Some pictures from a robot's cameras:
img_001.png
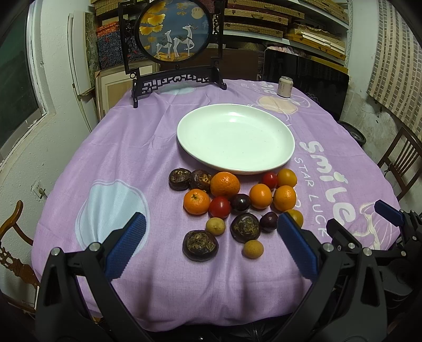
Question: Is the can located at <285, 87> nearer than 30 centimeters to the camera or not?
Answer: No.

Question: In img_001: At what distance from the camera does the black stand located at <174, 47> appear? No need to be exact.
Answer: 48 centimeters.

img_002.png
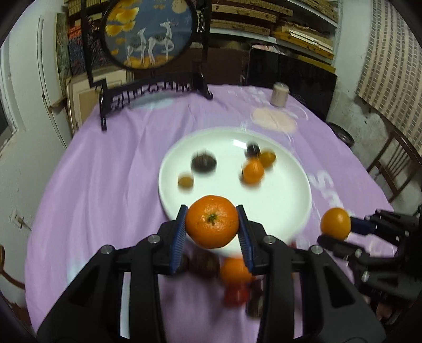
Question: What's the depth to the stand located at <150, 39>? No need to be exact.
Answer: 34 centimeters.

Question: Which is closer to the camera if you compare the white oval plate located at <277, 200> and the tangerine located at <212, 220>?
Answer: The tangerine.

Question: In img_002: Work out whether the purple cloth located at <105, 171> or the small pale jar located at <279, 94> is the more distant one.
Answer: The small pale jar.

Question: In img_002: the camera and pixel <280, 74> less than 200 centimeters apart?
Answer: Yes.

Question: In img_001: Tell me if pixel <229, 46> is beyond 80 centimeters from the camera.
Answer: Yes.

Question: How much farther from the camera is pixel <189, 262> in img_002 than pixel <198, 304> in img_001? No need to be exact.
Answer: 4 centimeters.

